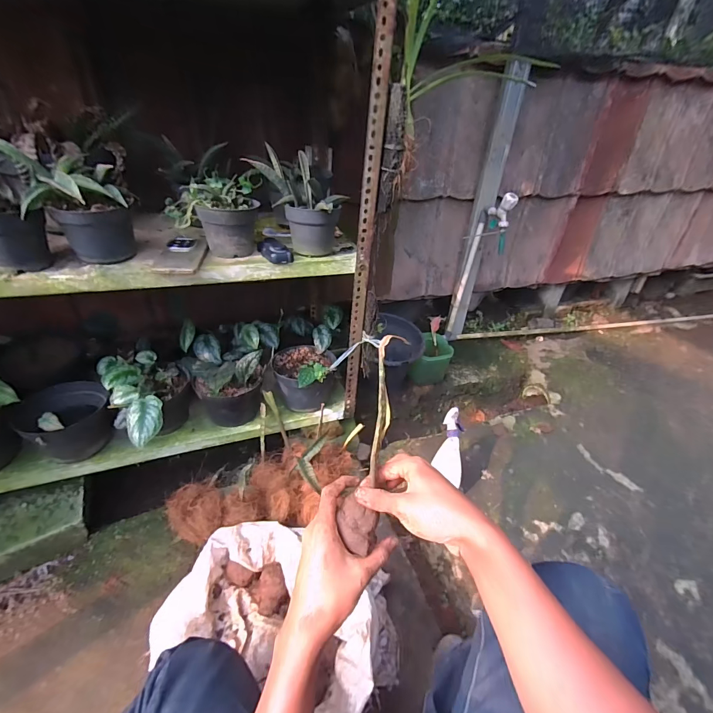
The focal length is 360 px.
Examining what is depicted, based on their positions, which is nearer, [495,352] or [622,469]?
[622,469]

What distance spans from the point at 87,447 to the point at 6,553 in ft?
0.76

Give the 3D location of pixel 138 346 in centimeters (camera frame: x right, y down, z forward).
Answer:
(-61.1, -2.7, 99.9)

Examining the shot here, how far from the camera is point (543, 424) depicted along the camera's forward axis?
1276 millimetres

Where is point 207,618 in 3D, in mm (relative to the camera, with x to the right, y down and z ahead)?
(-290, 509, 691)

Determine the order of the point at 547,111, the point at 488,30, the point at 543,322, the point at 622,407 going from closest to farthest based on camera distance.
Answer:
the point at 488,30 < the point at 547,111 < the point at 622,407 < the point at 543,322

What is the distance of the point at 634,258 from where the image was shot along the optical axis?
177.5cm

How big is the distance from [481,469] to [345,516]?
82.3 cm

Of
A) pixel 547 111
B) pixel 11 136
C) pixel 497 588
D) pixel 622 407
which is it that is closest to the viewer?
pixel 497 588

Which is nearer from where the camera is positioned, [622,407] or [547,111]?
[547,111]

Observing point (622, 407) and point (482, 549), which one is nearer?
point (482, 549)

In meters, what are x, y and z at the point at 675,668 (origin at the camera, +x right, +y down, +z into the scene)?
(0.668, 0.653, 0.745)

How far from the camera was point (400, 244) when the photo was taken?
4.362ft

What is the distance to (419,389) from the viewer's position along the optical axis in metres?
1.41

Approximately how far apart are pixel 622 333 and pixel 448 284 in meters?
1.09

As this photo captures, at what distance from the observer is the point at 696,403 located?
1.42 meters

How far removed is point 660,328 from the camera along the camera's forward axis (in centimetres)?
192.4

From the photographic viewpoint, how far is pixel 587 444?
1.21 metres

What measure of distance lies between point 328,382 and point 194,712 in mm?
763

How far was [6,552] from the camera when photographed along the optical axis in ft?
2.38

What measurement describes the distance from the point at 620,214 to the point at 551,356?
27.58 inches

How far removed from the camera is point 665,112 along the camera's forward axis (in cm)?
141.4

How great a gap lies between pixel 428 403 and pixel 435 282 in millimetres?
503
